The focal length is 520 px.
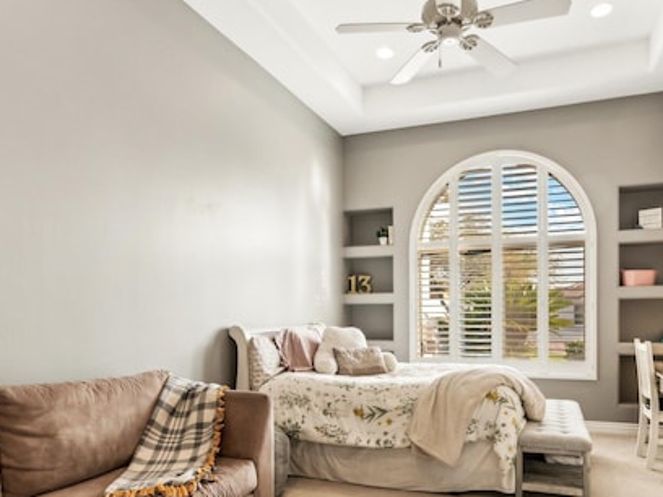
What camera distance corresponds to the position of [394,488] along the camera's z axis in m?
3.20

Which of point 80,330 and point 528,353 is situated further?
point 528,353

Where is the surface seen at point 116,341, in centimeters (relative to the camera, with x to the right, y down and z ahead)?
(-116, 52, 290)

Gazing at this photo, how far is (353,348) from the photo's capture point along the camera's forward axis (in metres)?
4.27

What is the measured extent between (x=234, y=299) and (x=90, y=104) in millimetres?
1639

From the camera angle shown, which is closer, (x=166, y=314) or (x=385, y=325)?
(x=166, y=314)

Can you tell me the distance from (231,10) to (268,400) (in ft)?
8.34

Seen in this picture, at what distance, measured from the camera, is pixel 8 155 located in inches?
96.5

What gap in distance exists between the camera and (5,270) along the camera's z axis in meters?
2.39

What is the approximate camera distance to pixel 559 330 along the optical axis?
16.0ft

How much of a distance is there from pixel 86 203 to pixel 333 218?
125 inches

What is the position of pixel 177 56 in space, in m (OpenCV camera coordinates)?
(-0.96, -1.21, 3.46)

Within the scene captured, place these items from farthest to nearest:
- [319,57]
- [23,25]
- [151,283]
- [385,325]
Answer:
[385,325], [319,57], [151,283], [23,25]

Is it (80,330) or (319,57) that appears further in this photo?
(319,57)

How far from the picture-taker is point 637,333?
15.5 feet

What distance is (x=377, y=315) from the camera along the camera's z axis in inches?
231

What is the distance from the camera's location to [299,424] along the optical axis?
3.44 meters

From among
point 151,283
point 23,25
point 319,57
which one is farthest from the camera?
point 319,57

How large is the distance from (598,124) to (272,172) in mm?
3152

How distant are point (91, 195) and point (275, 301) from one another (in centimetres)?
194

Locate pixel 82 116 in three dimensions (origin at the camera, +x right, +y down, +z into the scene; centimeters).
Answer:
(-125, -66, 281)

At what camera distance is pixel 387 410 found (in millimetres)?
3234

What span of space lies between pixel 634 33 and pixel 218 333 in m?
4.09
